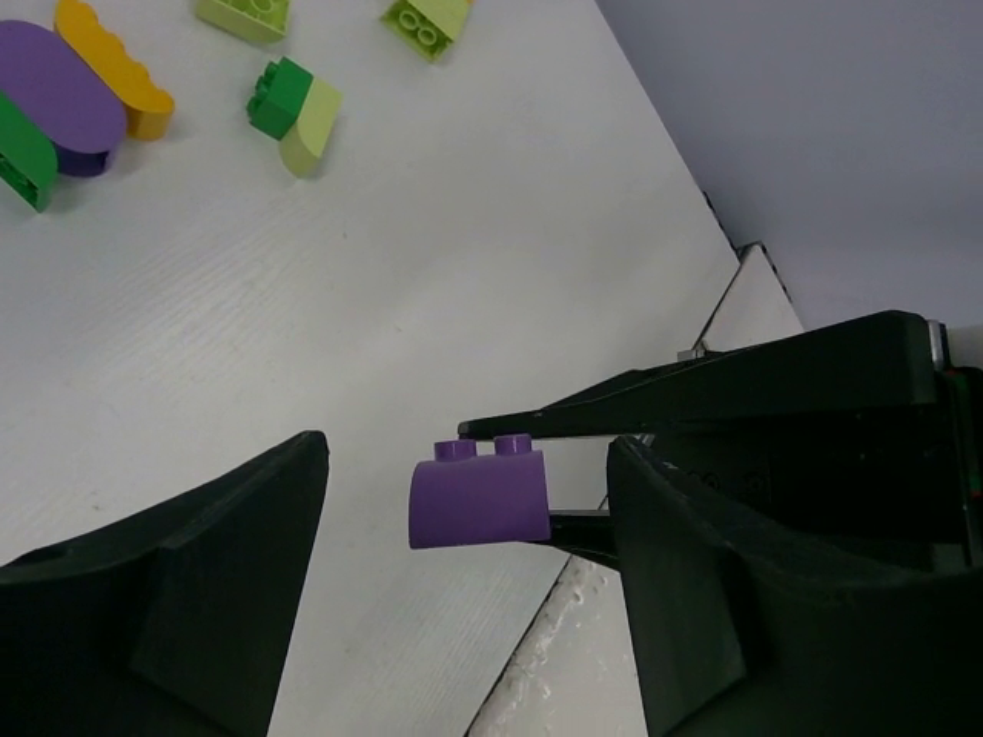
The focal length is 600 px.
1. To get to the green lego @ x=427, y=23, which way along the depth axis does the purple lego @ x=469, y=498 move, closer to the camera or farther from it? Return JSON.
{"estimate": "farther"}
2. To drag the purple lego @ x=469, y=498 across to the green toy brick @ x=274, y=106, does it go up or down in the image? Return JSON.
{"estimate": "up"}
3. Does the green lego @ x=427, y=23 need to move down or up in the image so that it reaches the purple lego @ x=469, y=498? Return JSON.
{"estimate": "down"}
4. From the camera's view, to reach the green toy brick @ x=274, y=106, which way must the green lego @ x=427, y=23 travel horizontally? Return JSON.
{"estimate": "left"}
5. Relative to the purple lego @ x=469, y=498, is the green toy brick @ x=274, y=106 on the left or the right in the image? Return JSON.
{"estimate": "left"}
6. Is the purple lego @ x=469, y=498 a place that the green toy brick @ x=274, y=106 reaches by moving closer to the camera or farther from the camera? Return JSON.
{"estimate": "closer"}
